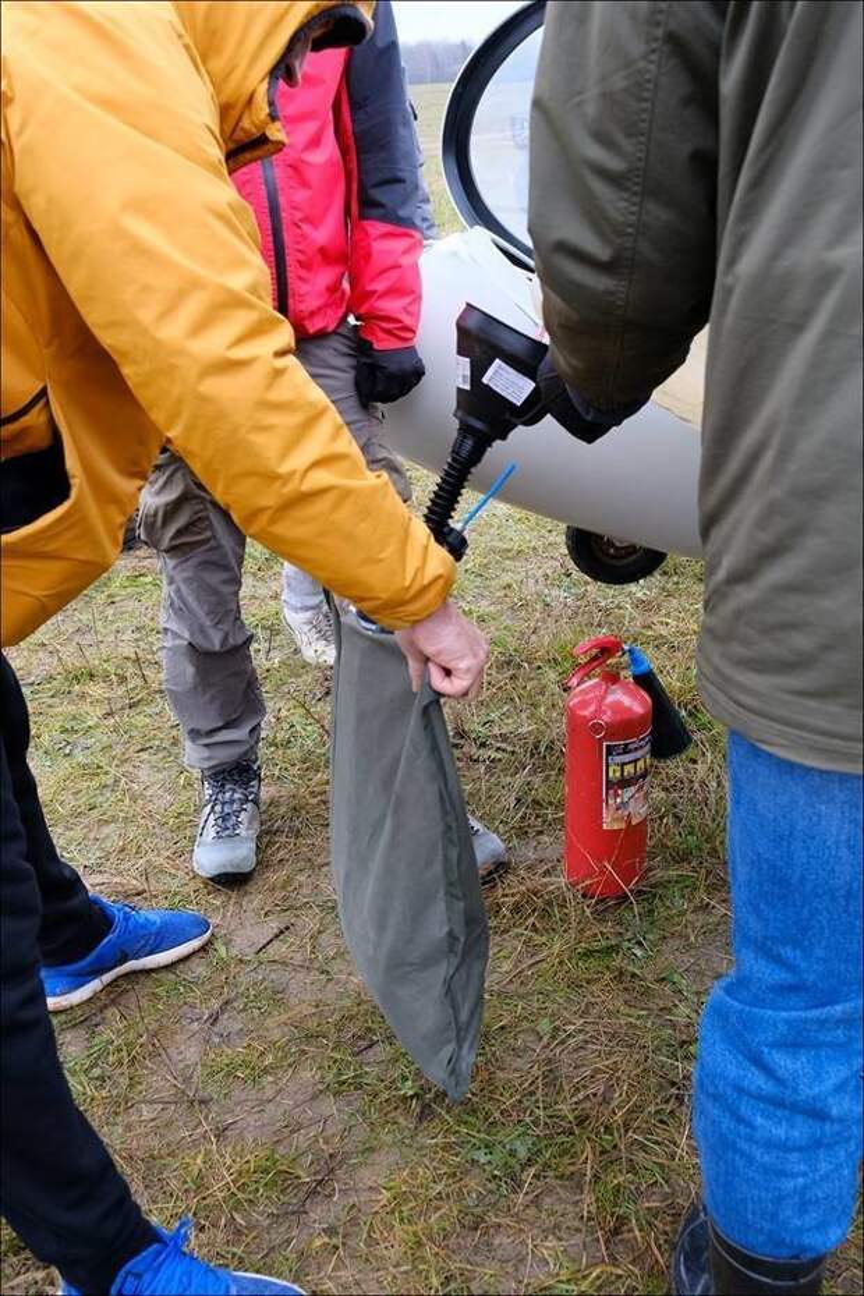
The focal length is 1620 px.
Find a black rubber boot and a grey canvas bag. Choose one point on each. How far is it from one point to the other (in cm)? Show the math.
Black rubber boot: at (735, 1266), depth ≈ 180.4 cm
Grey canvas bag: at (406, 856), depth ≈ 218.8 cm
Offset in the image plane ≈ 55.0 cm
Depth offset = 218.8 - 180.4 = 38.4 cm
Total distance = √(offset in the image plane² + depth offset²) = √(55.0² + 38.4²) = 67.1 cm
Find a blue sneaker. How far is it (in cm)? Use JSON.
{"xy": [186, 1275], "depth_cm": 194.2}
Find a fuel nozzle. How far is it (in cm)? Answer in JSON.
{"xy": [484, 409], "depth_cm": 224.6}
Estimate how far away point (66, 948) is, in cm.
249.9
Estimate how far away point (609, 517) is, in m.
2.922
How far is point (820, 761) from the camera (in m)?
1.590
